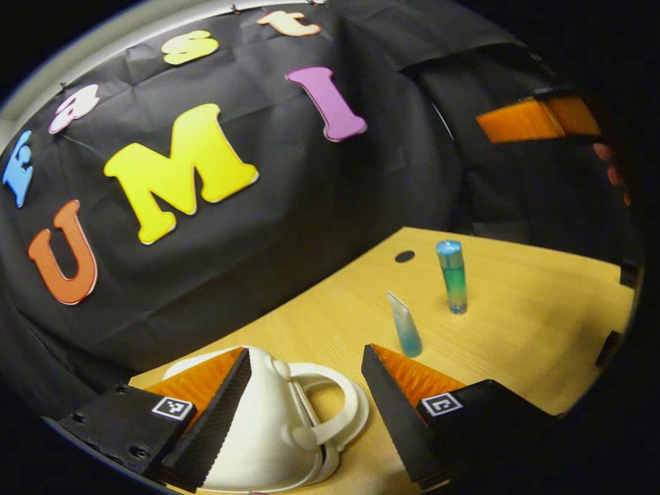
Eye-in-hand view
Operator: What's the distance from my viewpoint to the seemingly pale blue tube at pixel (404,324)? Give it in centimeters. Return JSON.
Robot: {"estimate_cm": 25.4}
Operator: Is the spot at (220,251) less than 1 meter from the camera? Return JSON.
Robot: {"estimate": true}
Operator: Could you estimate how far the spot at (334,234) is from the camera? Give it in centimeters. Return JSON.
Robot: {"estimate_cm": 65.9}
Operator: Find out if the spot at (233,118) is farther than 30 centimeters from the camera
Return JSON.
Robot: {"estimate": true}
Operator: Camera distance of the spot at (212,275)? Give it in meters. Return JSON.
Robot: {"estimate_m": 0.538}
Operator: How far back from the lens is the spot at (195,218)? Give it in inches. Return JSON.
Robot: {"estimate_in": 19.8}
